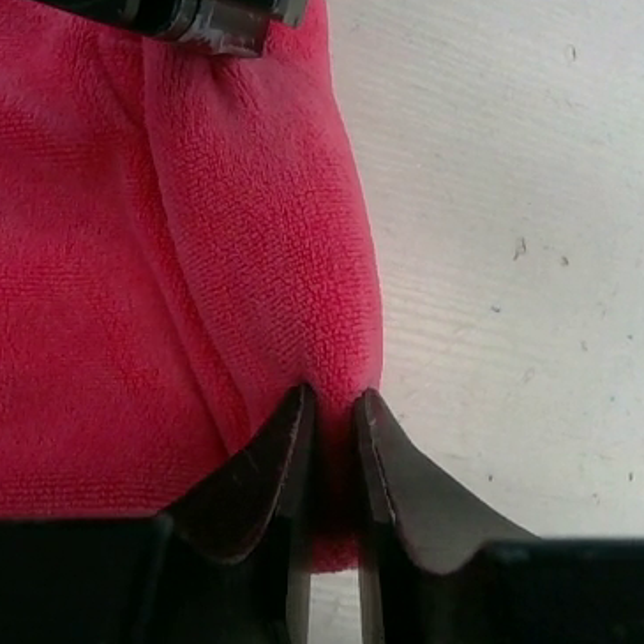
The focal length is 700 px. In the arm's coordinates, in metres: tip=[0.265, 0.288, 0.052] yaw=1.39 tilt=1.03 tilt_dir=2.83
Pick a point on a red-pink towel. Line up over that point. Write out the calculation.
Red-pink towel: at (66, 242)
Spot straight below the gripper: (334, 406)
Error right in the picture ≈ -0.061 m
Error up in the picture ≈ 0.040 m
Picture right, in the arm's axes = (cos(yaw), sin(yaw)) = (cos(1.39), sin(1.39)) = (0.180, 0.984)
Picture up, in the arm's axes = (-sin(yaw), cos(yaw)) = (-0.984, 0.180)
Move = error right * picture right + error up * picture up = -0.061 * (0.180, 0.984) + 0.040 * (-0.984, 0.180) = (-0.050, -0.053) m
Goal = tip + move = (0.265, 0.288) + (-0.050, -0.053) = (0.215, 0.235) m
Distance to move = sqrt((-0.050)^2 + (-0.053)^2) = 0.073 m
Lined up before the move (within 0.02 m)? 0.073 >= 0.02, so no
